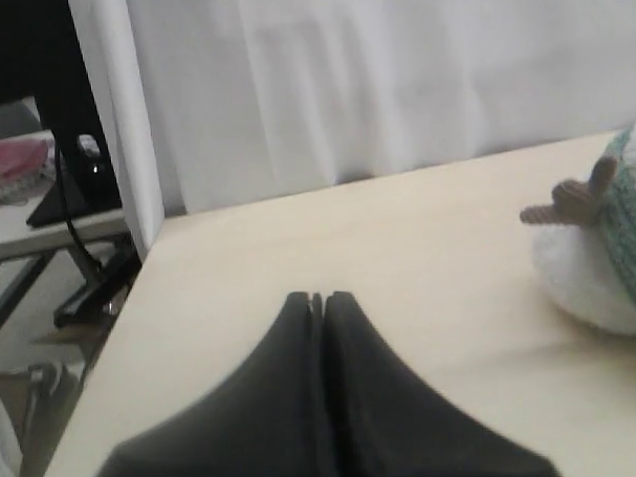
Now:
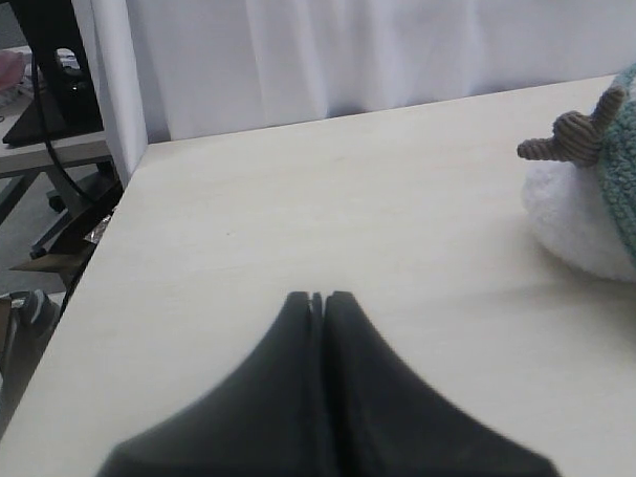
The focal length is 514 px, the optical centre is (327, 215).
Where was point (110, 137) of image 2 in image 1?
[128, 214]
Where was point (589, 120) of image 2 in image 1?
[585, 186]
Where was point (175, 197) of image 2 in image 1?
[191, 270]
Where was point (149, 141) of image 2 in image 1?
[165, 215]
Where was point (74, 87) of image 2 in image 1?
[95, 169]
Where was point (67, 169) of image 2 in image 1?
[87, 246]
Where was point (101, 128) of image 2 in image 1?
[119, 206]
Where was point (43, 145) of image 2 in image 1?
[64, 225]
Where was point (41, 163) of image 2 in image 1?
[62, 241]
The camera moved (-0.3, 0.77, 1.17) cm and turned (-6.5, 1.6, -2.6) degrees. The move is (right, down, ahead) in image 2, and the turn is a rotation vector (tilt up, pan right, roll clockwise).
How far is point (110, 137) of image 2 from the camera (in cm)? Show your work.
In image 1: (128, 214)
Lens distortion: small
Corrected for the turn = (128, 214) rotated by (6.5, -1.6, 2.6) degrees = (111, 146)
Shift in y = 146 - 137 = 9 px, too small to triangulate
Depth ≈ 61.8 cm
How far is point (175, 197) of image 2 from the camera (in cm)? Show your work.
In image 1: (191, 270)
Lens distortion: small
Corrected for the turn = (191, 270) rotated by (6.5, -1.6, 2.6) degrees = (175, 205)
Shift in y = 205 - 197 = 8 px, too small to triangulate
Depth ≈ 55.7 cm
